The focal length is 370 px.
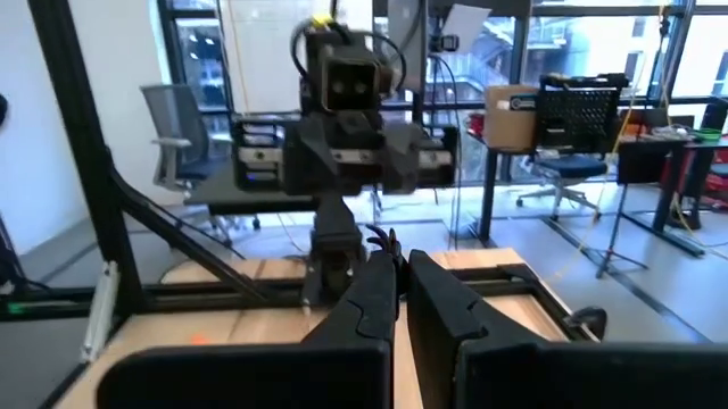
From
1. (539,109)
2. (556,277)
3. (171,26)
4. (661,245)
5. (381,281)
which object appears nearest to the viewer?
(381,281)

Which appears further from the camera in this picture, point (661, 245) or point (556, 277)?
point (661, 245)

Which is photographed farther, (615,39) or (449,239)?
(615,39)

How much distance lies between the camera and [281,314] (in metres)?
0.64

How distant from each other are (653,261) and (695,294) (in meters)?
0.40

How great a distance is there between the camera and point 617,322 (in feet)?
6.27

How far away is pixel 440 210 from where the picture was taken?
10.820ft

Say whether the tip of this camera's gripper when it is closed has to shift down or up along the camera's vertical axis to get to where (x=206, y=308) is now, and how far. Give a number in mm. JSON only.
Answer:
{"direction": "down", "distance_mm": 168}

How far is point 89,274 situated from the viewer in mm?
2388

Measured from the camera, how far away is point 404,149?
276 mm

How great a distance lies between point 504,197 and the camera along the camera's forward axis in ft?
11.61

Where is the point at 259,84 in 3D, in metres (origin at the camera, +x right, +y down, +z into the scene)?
(-0.908, -0.976, 2.997)

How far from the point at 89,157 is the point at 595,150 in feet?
8.05

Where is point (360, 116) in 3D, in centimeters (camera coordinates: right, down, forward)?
(-1.0, -7.5, 31.6)

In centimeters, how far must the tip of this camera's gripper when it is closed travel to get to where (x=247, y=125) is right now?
22.1

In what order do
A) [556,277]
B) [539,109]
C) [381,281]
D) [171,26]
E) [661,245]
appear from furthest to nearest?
[171,26] > [661,245] > [556,277] > [539,109] > [381,281]

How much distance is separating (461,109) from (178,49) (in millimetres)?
2636

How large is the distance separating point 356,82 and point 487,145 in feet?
7.15

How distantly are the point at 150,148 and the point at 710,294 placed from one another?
13.537 ft

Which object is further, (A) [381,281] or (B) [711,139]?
(B) [711,139]

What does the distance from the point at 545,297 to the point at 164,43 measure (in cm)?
360.5

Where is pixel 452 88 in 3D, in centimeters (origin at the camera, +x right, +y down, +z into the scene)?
(76.0, -109.2, 345.8)

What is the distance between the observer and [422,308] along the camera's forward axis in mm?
80

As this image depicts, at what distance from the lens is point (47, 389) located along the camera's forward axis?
54.7cm

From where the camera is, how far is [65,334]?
2.179ft

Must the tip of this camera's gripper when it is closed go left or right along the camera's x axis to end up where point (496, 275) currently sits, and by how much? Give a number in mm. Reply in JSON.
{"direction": "right", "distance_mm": 237}

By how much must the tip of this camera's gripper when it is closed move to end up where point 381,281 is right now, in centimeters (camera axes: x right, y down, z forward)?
(-0.8, -0.1, -2.6)
